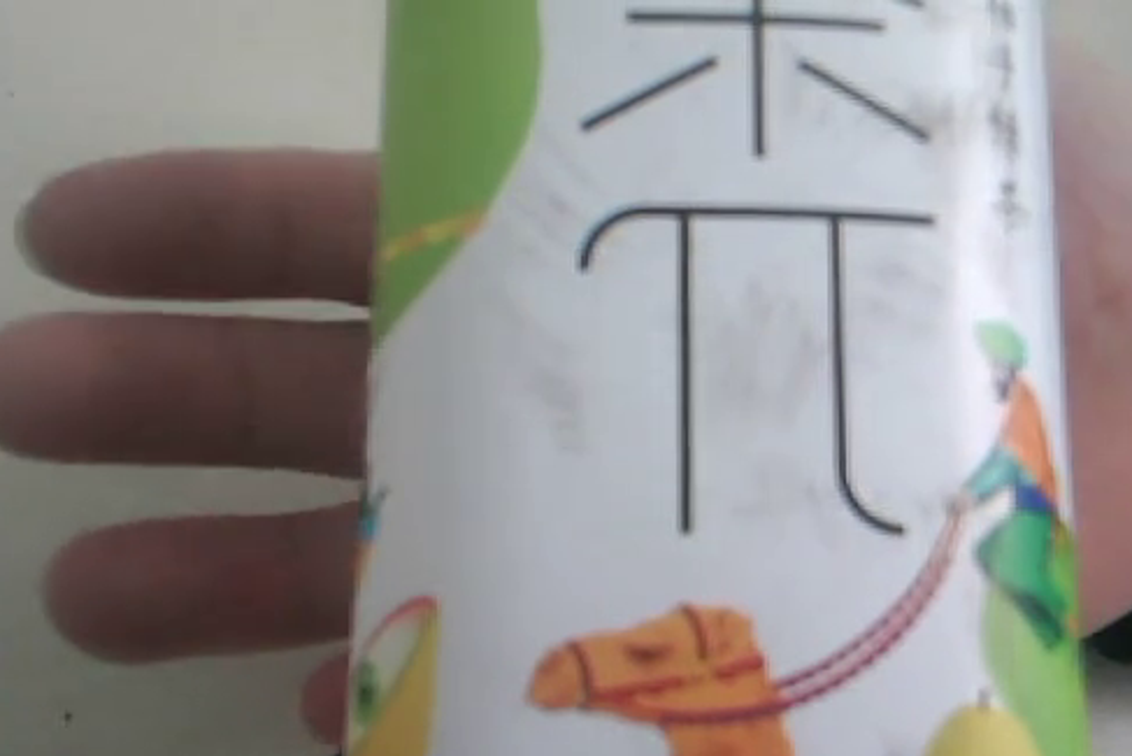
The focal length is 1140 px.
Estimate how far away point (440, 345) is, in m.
0.09
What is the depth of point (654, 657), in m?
0.08
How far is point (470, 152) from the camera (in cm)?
8.7
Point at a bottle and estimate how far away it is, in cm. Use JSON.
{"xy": [721, 582], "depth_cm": 7.9}
